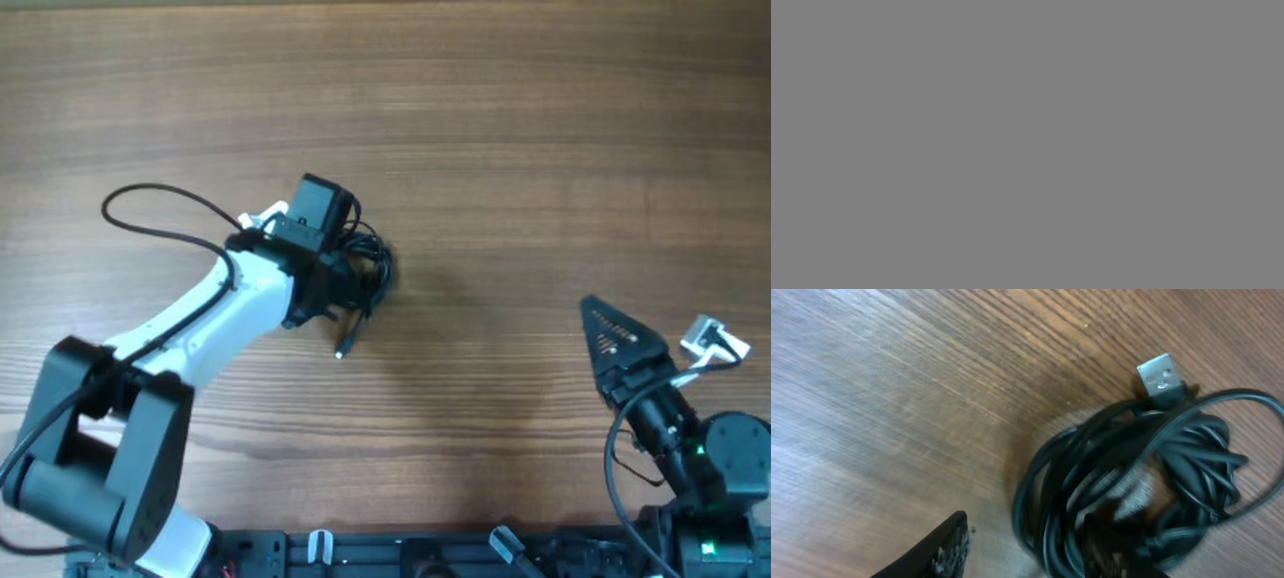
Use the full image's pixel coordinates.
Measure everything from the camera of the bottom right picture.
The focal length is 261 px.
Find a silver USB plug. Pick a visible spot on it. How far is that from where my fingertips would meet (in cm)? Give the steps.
Where the fingertips would meet: pixel (1025, 526), depth ≈ 9.5 cm
Silver USB plug: pixel (1164, 376), depth ≈ 11.7 cm
Ahead = object depth − fingertip depth = 11.7 − 9.5 = 2.2 cm
Right of the fingertips ≈ 6.2 cm
Down from the fingertips ≈ -6.0 cm
Total distance = √(ahead² + right² + down²) = √(2.2² + 6.2² + (-6.0)²) = 8.9 cm
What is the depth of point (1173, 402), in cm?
11.5
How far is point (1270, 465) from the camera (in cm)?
14.4
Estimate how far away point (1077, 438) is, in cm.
11.0
